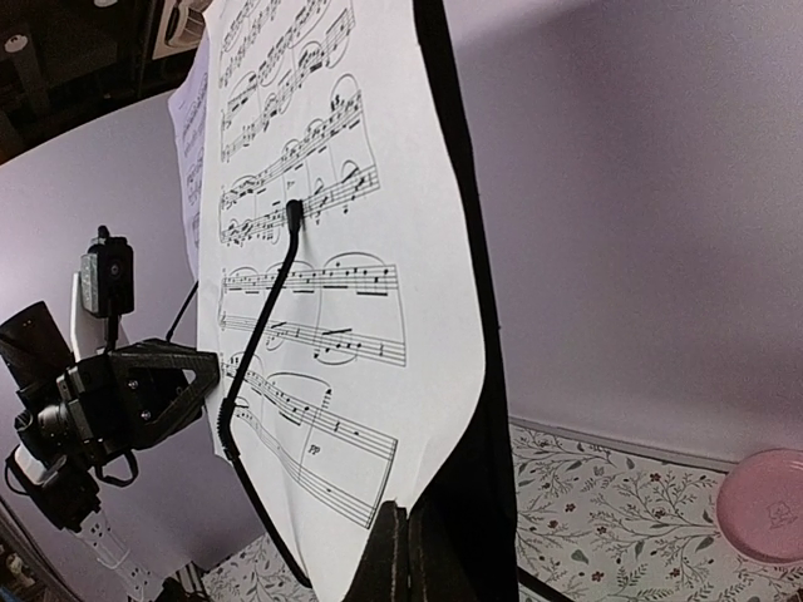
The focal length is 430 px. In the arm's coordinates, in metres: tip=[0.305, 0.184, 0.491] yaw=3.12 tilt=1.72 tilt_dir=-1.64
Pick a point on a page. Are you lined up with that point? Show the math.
Page: at (360, 391)
Spot straight below the gripper: below the picture
Gap right in the picture ≈ -0.007 m
Gap up in the picture ≈ 0.033 m
Picture right, in the arm's axes = (cos(yaw), sin(yaw)) = (cos(3.12), sin(3.12)) = (-1.000, 0.022)
Picture up, in the arm's axes = (-sin(yaw), cos(yaw)) = (-0.022, -1.000)
Move = gap right · picture right + gap up · picture up = -0.007 · (-1.000, 0.022) + 0.033 · (-0.022, -1.000) = (0.006, -0.033) m
Goal = tip + move = (0.305, 0.184) + (0.006, -0.033) = (0.311, 0.151) m
Length of the move = √(0.006² + (-0.033)²) = 0.034 m
Lined up (within 0.02 m)? 0.034 ≥ 0.02, so no
